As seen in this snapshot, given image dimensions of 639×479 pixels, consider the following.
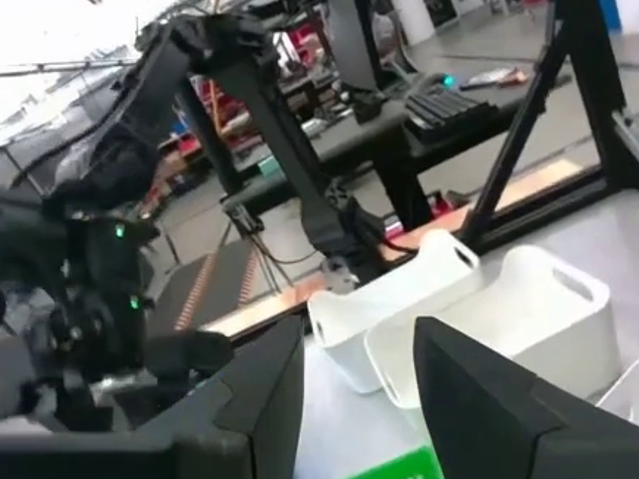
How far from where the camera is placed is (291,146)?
0.595 metres

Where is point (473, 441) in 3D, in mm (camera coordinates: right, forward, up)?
(24, 74, -32)

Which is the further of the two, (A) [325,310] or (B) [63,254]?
(A) [325,310]

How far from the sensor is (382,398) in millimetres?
516

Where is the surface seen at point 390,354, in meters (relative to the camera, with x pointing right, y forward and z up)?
(0.074, 0.501, -0.123)

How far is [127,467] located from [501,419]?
5.1 centimetres

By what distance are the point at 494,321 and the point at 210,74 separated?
42.2 centimetres

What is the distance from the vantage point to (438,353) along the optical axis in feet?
0.287

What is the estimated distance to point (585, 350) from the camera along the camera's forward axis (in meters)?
0.388

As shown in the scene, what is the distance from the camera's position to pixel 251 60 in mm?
541

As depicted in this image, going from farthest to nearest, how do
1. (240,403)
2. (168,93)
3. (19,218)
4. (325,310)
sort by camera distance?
1. (325,310)
2. (168,93)
3. (19,218)
4. (240,403)

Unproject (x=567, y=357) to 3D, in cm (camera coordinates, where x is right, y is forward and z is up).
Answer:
(20.4, 38.7, -9.7)

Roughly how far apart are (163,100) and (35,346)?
241 mm

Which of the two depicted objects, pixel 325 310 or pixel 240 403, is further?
pixel 325 310

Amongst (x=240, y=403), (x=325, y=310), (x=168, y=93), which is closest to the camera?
(x=240, y=403)

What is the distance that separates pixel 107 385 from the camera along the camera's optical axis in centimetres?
36.3

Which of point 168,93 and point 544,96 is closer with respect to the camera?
point 168,93

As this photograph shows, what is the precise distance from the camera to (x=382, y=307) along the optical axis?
1.993ft

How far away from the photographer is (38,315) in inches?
13.91

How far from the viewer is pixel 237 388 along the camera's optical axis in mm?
69

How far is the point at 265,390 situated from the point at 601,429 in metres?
0.044

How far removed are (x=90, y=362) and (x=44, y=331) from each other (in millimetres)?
41

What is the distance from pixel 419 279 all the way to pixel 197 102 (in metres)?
0.633
